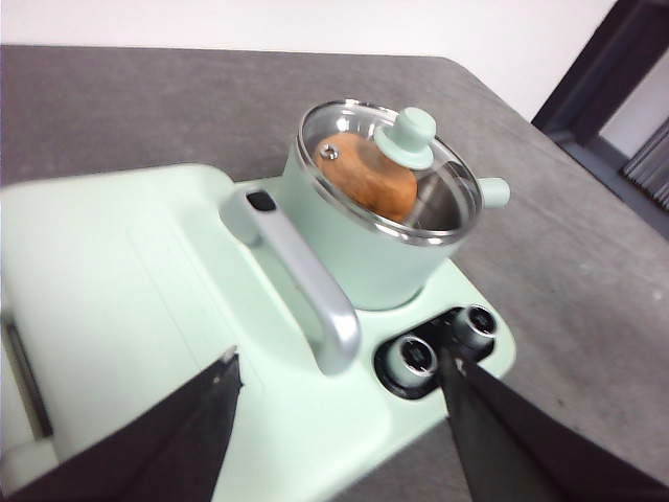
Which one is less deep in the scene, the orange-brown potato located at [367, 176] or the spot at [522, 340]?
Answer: the orange-brown potato located at [367, 176]
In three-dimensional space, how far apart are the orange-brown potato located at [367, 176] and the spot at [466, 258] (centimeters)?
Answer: 25.7 centimetres
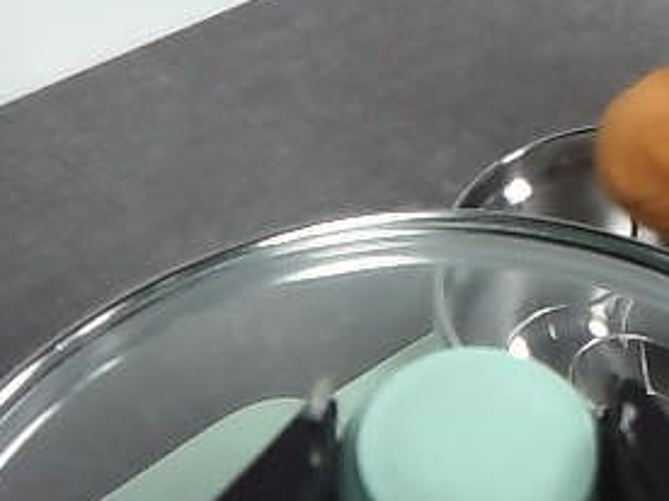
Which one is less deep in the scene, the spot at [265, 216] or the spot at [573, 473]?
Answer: the spot at [573, 473]
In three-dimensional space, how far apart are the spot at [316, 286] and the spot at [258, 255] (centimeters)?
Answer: 1.1 centimetres
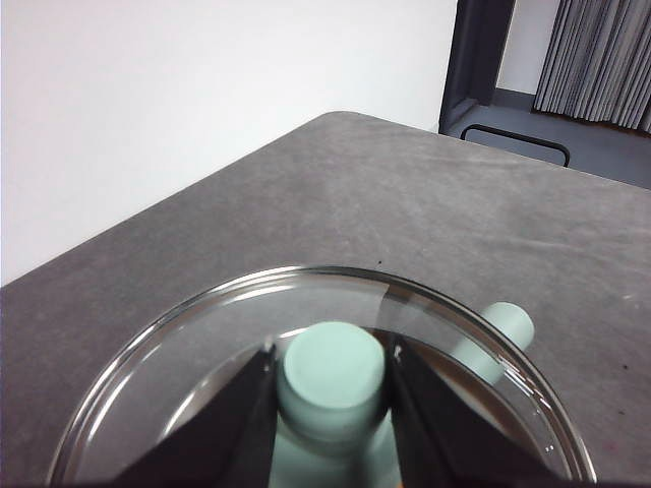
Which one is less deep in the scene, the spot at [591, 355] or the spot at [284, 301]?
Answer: the spot at [284, 301]
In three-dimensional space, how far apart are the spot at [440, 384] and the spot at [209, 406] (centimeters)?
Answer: 4.6 centimetres
